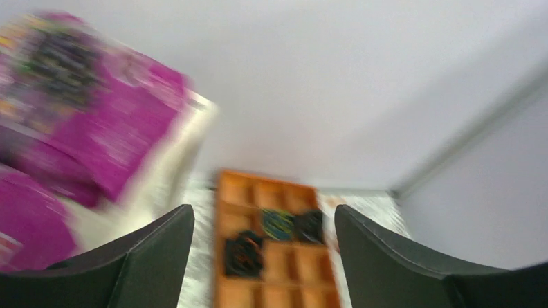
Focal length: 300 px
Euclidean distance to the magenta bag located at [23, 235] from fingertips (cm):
14.0
